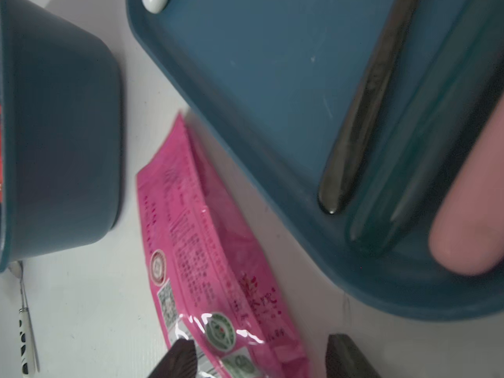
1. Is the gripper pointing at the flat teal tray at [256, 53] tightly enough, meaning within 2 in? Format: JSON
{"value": false}
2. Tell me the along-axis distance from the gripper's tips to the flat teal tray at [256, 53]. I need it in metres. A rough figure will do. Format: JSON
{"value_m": 0.06}
